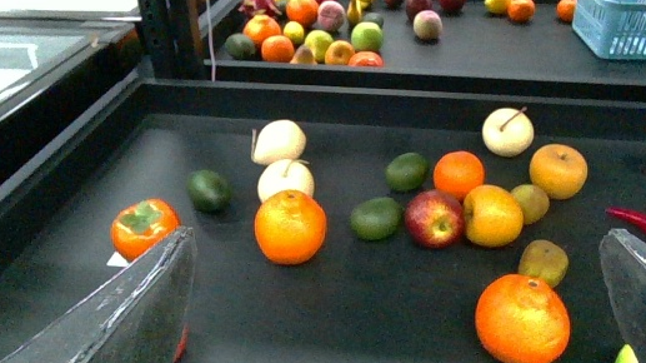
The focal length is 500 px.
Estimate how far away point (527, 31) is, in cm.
152.8
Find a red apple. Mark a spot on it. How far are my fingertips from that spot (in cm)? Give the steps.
Where the fingertips would meet: at (392, 247), depth ≈ 10.0 cm
Red apple: at (432, 217), depth ≈ 66.5 cm
Ahead = object depth - fingertip depth = 66.5 - 10.0 = 56.5 cm
Right of the fingertips ≈ 9.8 cm
Down from the fingertips ≈ 8.7 cm
Straight-line distance = √(ahead² + right² + down²) = √(56.5² + 9.8² + 8.7²) = 58.0 cm
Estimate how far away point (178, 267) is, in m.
0.092
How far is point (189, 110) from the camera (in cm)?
102.6
